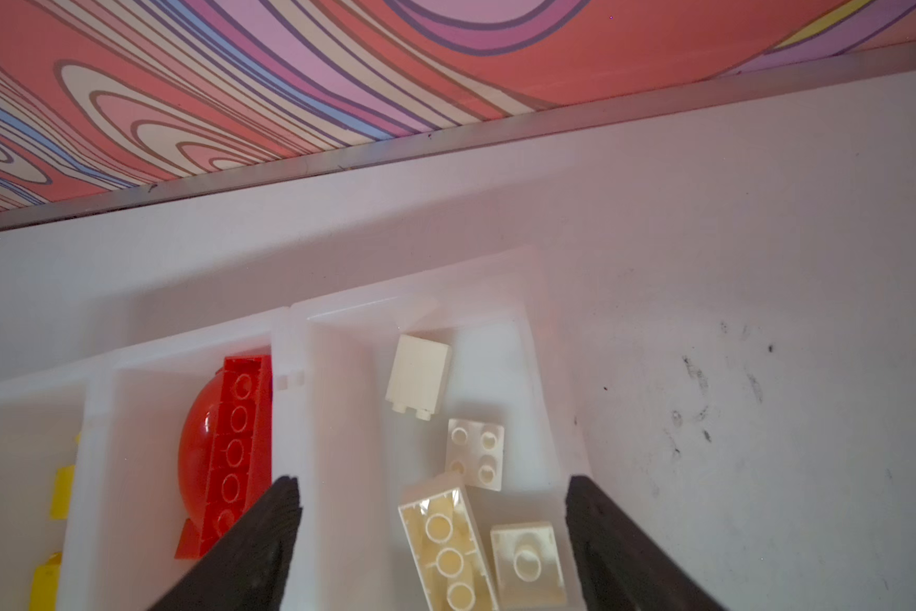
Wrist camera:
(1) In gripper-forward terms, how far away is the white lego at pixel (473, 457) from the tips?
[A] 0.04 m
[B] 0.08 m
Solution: [B]
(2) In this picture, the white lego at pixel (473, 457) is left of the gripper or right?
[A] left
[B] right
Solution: [B]
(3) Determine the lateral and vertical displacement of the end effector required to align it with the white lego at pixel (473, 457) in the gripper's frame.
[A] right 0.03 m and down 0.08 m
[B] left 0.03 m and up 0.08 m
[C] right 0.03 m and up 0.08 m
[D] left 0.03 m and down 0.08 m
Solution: [A]
